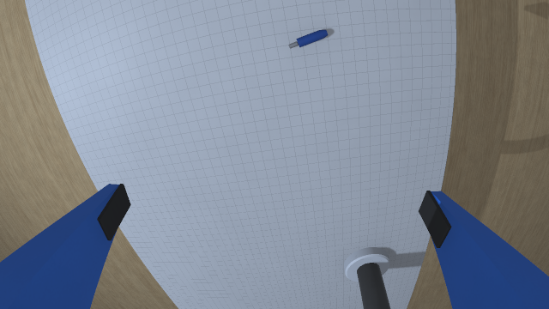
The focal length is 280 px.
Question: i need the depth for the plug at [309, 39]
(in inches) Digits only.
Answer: 11.8

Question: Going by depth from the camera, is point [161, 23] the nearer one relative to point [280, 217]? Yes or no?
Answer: Yes

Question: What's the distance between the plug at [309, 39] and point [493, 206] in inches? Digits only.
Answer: 65.3

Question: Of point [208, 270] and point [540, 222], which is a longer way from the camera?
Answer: point [540, 222]

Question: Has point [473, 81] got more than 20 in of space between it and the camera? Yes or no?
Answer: Yes

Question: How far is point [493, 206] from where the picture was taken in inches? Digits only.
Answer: 51.3

